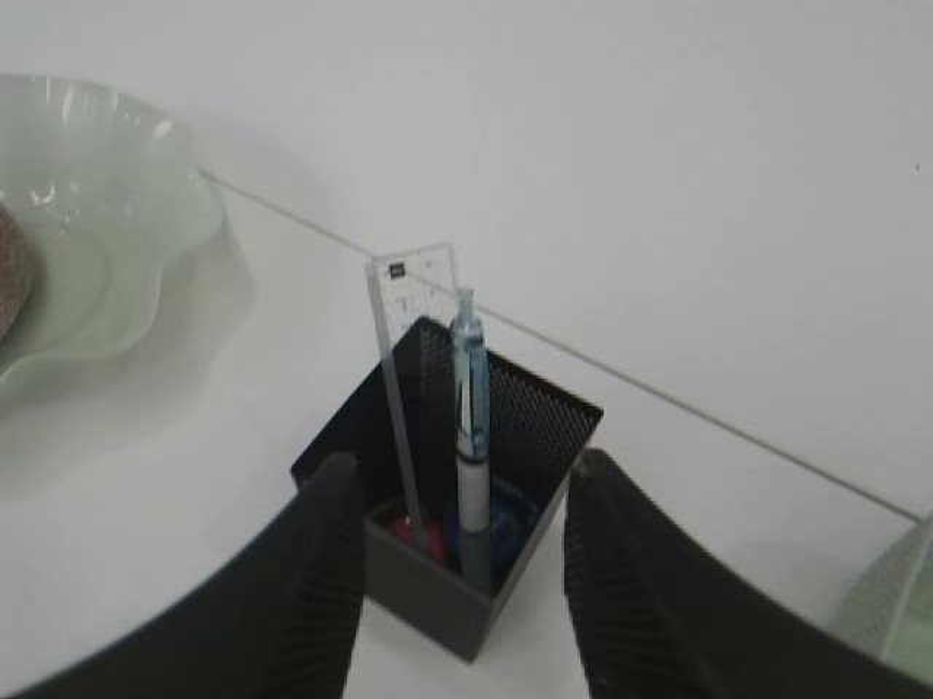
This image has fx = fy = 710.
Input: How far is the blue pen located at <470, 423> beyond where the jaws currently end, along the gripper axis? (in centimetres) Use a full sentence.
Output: Only counting the approach direction, the blue pen located at <470, 423> is forward of the fingertip plane by 10.6 centimetres.
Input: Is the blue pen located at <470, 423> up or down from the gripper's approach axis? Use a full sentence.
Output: In the gripper frame, the vertical direction toward the blue pen located at <470, 423> is down.
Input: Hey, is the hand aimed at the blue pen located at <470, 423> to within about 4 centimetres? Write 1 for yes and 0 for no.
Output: 0
